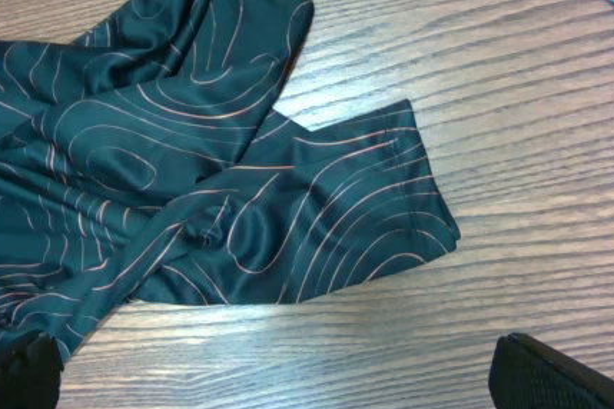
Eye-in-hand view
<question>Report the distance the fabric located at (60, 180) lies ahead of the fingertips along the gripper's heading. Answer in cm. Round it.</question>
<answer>20 cm</answer>
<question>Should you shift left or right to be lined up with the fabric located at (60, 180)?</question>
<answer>left</answer>
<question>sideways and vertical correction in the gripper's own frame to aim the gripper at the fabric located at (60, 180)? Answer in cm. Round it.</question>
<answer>left 14 cm and down 5 cm</answer>
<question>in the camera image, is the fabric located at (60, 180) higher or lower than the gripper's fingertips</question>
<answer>higher</answer>
